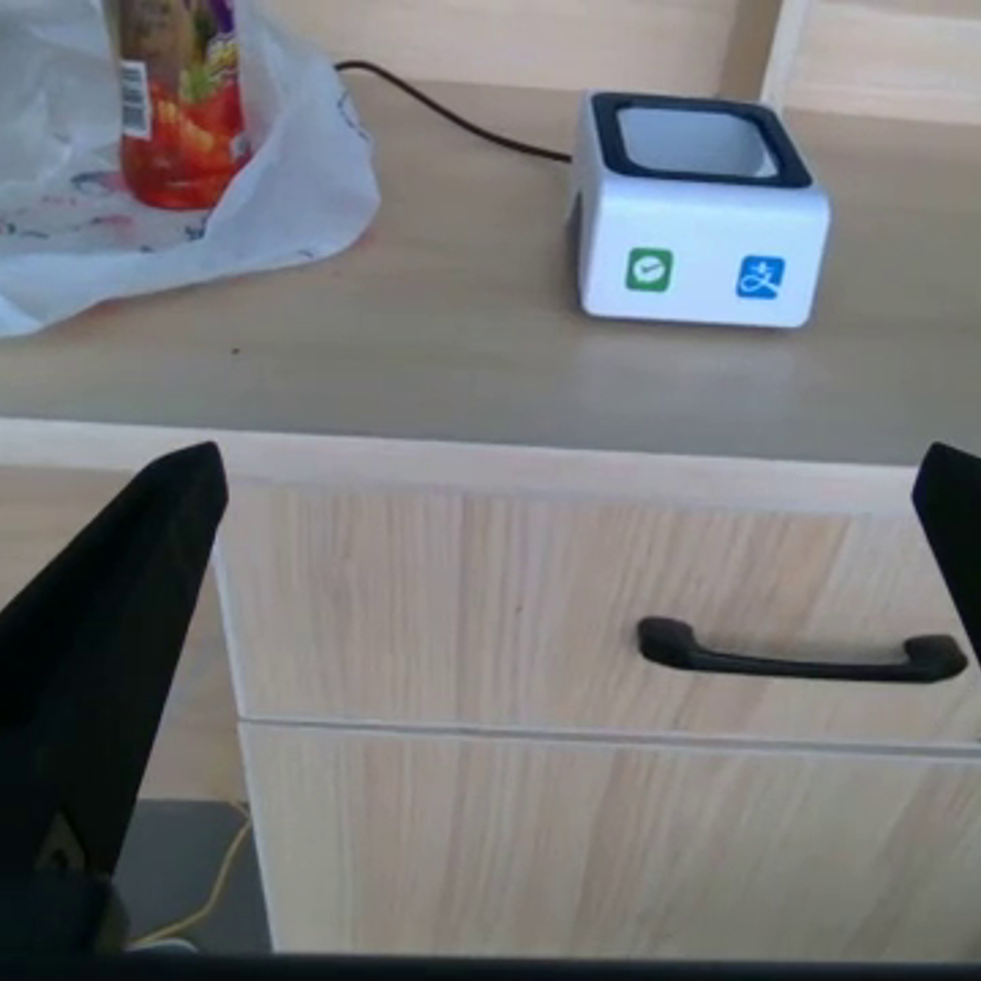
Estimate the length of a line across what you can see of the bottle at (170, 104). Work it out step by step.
Physical size ≈ 5.4 cm
Edges: (122, 105), (239, 103)
Size in pixels = √((239 − 122)² + (105 − 103)²) = 117 px
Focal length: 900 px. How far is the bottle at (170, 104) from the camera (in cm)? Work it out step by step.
Depth = focal length × physical size / size in pixels = 900 × 5.4 / 117 = 41.5 cm
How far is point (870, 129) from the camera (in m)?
0.686
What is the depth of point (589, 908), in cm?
49.1
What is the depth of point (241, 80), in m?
0.462
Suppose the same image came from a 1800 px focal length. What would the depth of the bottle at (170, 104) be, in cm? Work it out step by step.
Depth = focal length × physical size / size in pixels = 1800 × 5.4 / 117 = 83.1 cm
